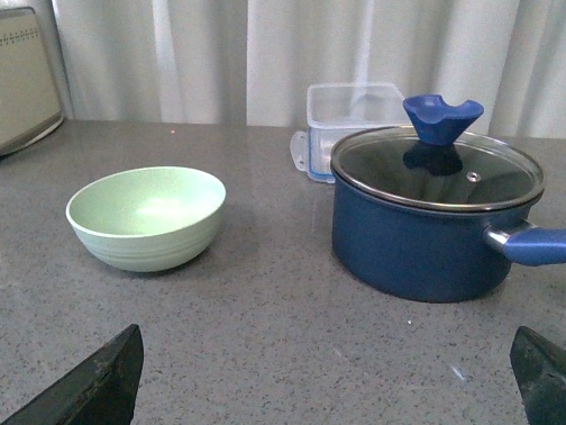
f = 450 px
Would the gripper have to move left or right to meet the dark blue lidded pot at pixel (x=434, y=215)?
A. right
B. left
A. right
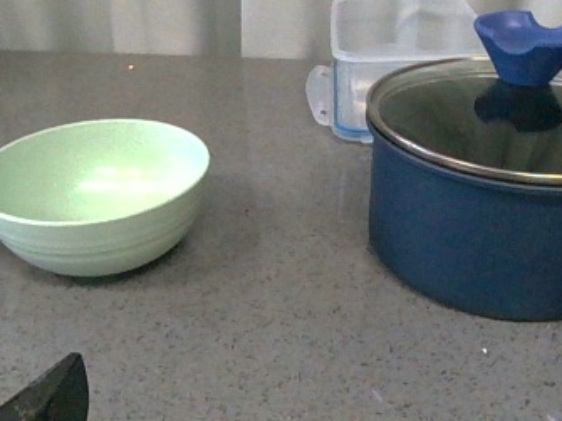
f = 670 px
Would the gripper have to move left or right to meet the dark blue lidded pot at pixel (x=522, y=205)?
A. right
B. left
A. right
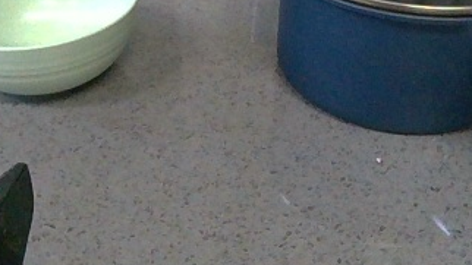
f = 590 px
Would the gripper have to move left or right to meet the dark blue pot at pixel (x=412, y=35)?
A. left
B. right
B. right
